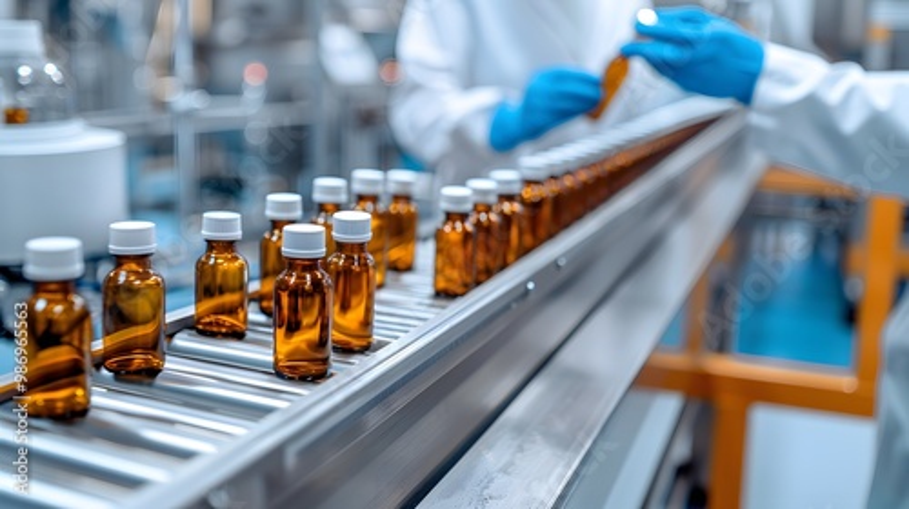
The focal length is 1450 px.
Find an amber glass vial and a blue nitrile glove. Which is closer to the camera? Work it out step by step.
Amber glass vial: at (57, 331), depth ≈ 78.1 cm
Blue nitrile glove: at (700, 51), depth ≈ 144.6 cm
Comparison: 78.1 < 144.6
Closer to the camera: amber glass vial
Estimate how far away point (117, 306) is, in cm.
86.6
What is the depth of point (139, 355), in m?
0.873
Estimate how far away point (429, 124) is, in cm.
194.4
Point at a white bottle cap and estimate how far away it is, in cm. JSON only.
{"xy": [53, 259], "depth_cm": 75.7}
